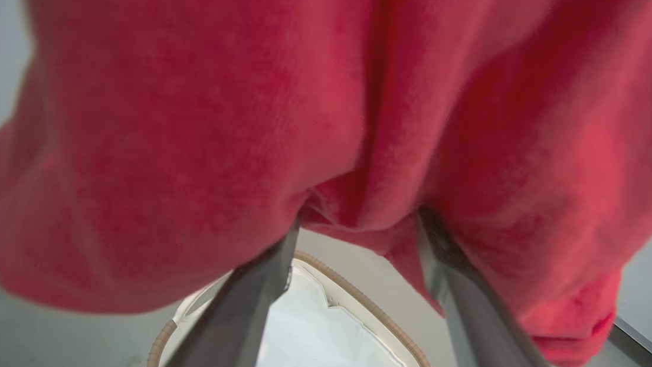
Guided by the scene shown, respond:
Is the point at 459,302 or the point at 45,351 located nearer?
the point at 459,302

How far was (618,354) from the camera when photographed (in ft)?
1.575

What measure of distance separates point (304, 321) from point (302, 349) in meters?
0.038

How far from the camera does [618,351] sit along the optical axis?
48.1cm

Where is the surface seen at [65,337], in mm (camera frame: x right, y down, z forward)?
(-395, 233, 437)

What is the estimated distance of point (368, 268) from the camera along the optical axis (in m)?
0.575

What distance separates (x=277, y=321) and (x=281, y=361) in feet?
0.176

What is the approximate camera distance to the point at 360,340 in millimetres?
380

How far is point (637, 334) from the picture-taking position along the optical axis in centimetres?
43.2

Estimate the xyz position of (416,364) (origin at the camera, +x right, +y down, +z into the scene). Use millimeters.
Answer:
(107, 213, 323)

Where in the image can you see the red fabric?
[204,127]

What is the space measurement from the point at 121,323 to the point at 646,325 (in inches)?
34.07

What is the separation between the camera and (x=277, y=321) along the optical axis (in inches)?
16.81

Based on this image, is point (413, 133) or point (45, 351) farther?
point (45, 351)

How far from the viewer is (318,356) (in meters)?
0.405

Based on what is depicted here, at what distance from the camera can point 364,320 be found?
1.195 ft

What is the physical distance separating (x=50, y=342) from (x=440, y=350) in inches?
24.27
